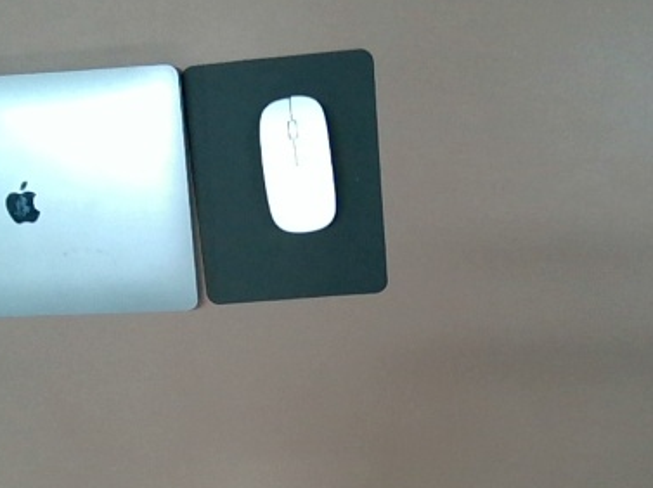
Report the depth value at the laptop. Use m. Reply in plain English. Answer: Somewhere near 0.592 m.
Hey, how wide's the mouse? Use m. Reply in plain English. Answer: Just about 0.058 m.
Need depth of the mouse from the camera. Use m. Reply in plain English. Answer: About 0.571 m.
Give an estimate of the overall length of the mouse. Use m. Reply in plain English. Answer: I'd put the mouse at 0.114 m.
